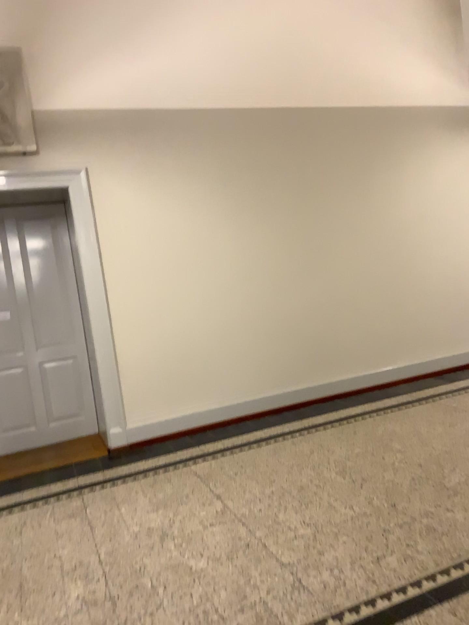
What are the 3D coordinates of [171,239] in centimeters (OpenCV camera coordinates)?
(-59, -66, 481)

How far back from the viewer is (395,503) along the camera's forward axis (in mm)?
3037

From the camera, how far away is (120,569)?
2678 millimetres

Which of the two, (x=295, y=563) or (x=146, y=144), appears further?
(x=146, y=144)

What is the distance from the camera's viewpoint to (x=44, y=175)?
436 cm

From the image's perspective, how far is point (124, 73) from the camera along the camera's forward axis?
463 cm

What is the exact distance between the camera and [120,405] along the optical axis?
4.64m

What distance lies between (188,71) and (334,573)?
4.22 meters

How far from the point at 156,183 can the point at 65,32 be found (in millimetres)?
1442

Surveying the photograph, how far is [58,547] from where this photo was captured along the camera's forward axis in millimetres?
3000

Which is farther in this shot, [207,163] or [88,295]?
[207,163]

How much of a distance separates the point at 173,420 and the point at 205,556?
218cm

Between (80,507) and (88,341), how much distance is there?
154cm

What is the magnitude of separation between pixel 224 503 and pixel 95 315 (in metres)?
2.05

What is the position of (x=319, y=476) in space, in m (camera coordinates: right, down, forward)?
(0.58, 1.13, 3.56)

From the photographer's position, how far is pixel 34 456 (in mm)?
4566

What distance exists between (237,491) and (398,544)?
120 cm

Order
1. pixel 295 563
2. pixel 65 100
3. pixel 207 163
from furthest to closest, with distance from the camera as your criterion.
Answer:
pixel 207 163
pixel 65 100
pixel 295 563

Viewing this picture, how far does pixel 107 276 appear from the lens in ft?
15.1

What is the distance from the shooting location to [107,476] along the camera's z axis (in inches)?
160

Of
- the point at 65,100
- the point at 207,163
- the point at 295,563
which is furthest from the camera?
the point at 207,163

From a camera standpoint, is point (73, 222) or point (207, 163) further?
point (207, 163)

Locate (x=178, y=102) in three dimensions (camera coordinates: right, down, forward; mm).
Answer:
(-524, -1910, 4797)
